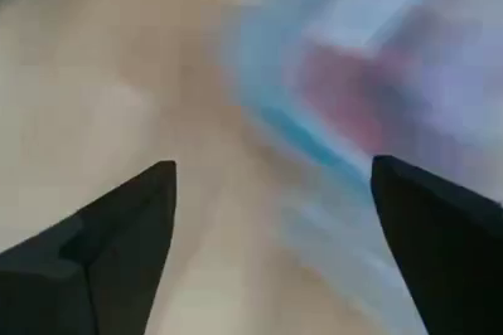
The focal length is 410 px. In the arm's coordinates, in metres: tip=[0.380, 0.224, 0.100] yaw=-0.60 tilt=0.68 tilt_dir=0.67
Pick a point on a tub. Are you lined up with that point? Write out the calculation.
Tub: at (443, 85)
Where the gripper would land if lowered straight down: (208, 205)
Offset right in the picture ~ 0.160 m
Offset up in the picture ~ 0.083 m
Picture right, in the arm's axes = (cos(yaw), sin(yaw)) = (cos(-0.60), sin(-0.60)) = (0.825, -0.565)
Picture up, in the arm's axes = (-sin(yaw), cos(yaw)) = (0.565, 0.825)
Move = offset right * picture right + offset up * picture up = 0.160 * (0.825, -0.565) + 0.083 * (0.565, 0.825) = (0.179, -0.022) m
New position = tip + move = (0.380, 0.224) + (0.179, -0.022) = (0.559, 0.202) m
Length of the move = sqrt(0.179**2 + (-0.022)**2) = 0.180 m
Lined up (within 0.02 m)? 0.180 >= 0.02, so no
